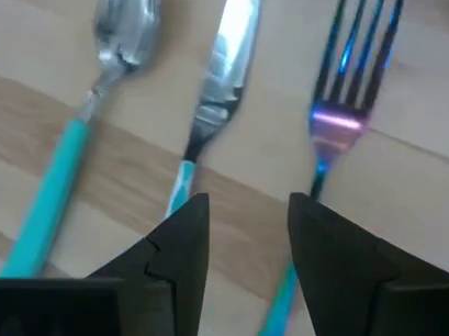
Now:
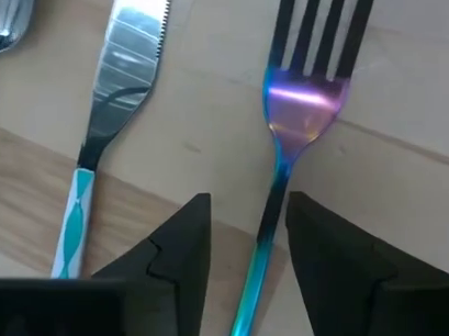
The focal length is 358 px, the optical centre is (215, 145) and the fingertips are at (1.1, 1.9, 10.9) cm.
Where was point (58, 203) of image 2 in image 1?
[166, 187]
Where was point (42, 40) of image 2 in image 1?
[160, 69]
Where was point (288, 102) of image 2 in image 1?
[326, 123]
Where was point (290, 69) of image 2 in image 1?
[329, 99]
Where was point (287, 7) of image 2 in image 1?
[330, 49]
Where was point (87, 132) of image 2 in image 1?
[190, 134]
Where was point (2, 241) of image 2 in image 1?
[121, 213]
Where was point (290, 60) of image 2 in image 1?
[330, 92]
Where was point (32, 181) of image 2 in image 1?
[147, 170]
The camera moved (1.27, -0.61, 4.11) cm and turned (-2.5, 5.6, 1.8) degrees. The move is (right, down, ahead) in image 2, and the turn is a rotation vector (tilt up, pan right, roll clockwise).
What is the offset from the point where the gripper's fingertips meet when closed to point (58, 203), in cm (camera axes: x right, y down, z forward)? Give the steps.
In image 1: (166, 187)
Lens distortion: small
Without the rotation = (166, 187) rotated by (2.5, -5.6, -1.8) degrees = (131, 174)
Disparity in x = 131 - 58 = 73 px
Pixels from centre = 131 - 215 = -84 px
Depth = (focal length * move right - pixels from centre * move ahead) / disparity = (358 * 1.27 - (-84) * 4.11) / 73 = (454.66 - (-345.24)) / 73 = 799.9 / 73 = 11.0 cm
Right of the camera = (x - centre x) * depth / focal length = (58 - 215) * 11.0 / 358 = -4.8 cm
Down from the camera = (y - centre y) * depth / focal length = (203 - 145) * 11.0 / 358 = 1.8 cm
Offset = (right, down, depth) - fingertips = (-4.8, 1.8, 11.0) - (1.1, 1.9, 10.9) = (-5.9, -0.1, 0.1) cm
Between the fingers? no
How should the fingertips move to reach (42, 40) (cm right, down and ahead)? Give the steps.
In image 1: (160, 69)
Lens distortion: small
Without the rotation = (160, 69) rotated by (2.5, -5.6, -1.8) degrees = (120, 53)
Disparity in x = 120 - 42 = 78 px
Pixels from centre = 120 - 215 = -95 px
Depth = (focal length * move right - pixels from centre * move ahead) / disparity = (358 * 1.27 - (-95) * 4.11) / 78 = (454.66 - (-390.45)) / 78 = 845.11 / 78 = 10.8 cm
Right of the camera = (x - centre x) * depth / focal length = (42 - 215) * 10.8 / 358 = -5.2 cm
Down from the camera = (y - centre y) * depth / focal length = (40 - 145) * 10.8 / 358 = -3.2 cm
Offset = (right, down, depth) - fingertips = (-5.2, -3.2, 10.8) - (1.1, 1.9, 10.9) = (-6.3, -5.1, -0.1) cm
Between the fingers? no
